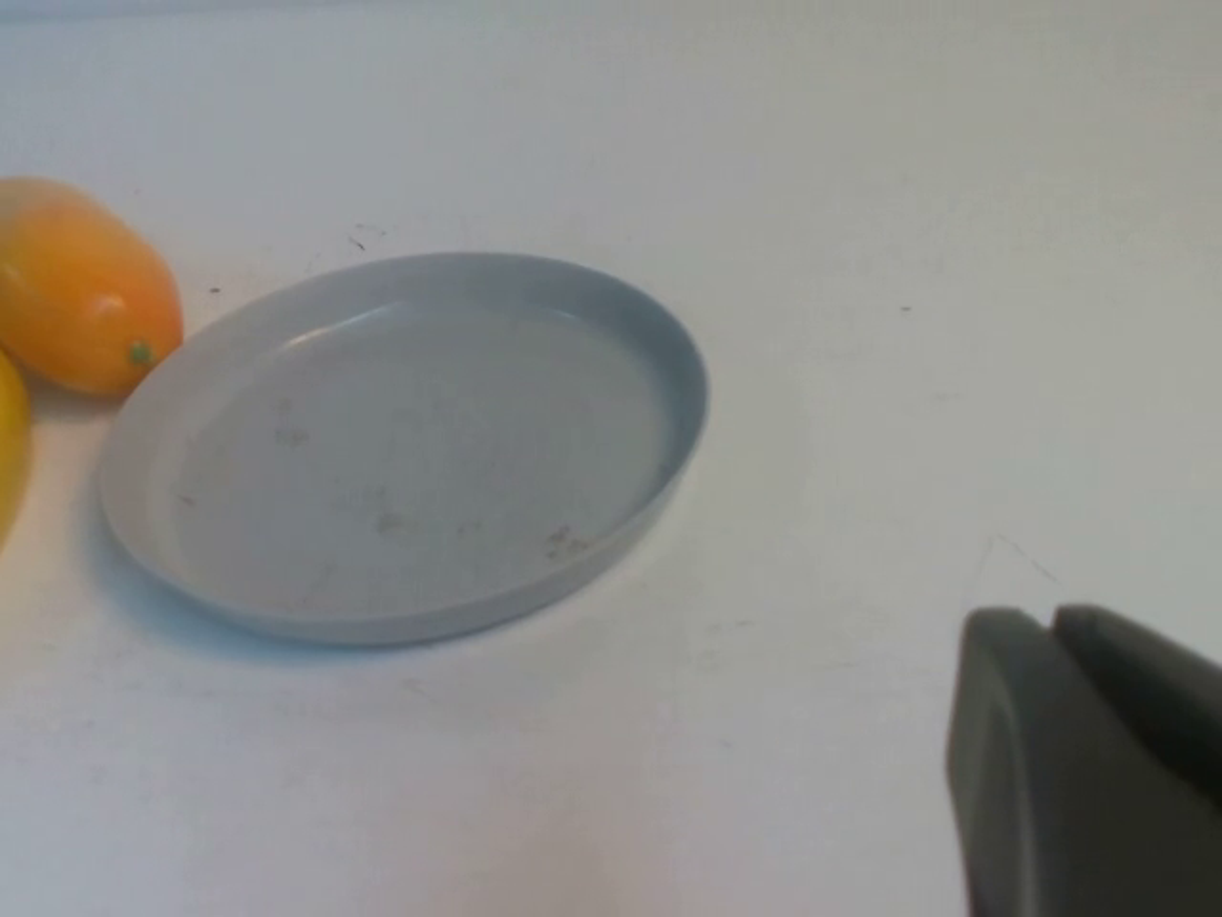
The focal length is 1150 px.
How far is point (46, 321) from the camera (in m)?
0.399
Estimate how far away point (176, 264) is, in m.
0.504
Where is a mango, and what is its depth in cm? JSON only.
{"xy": [77, 287], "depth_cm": 40.1}
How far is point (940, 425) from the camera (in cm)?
37.9
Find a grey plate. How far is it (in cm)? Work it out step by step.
Pixel: (401, 447)
Opposite edges: (103, 512), (708, 391)
Span in the image = √((708 − 103)² + (512 − 391)²) = 617 px
Real span ≈ 19.3 cm
Distance from the camera = focal length × real span / span in the image = 1150 × 19.3 / 617 = 36.0 cm
